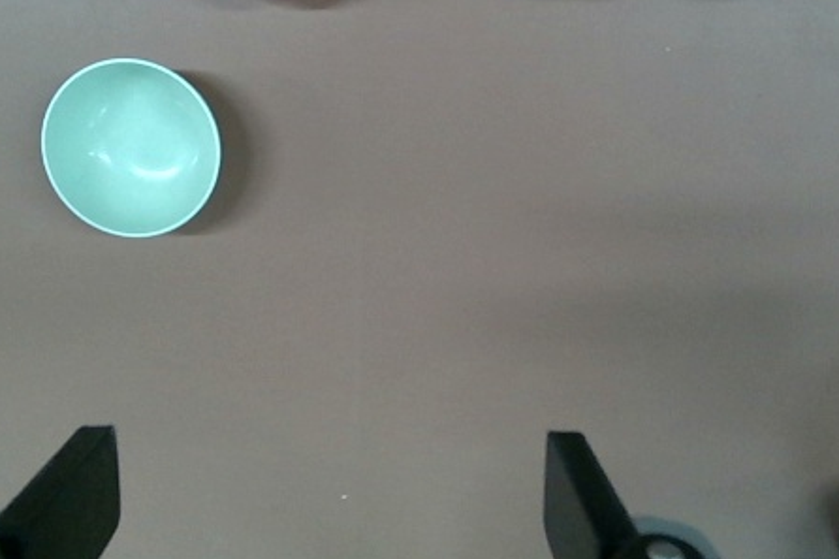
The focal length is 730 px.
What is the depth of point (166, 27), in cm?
57.7
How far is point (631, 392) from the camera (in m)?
0.627
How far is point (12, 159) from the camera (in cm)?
59.9
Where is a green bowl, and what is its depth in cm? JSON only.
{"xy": [132, 151], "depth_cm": 58.7}
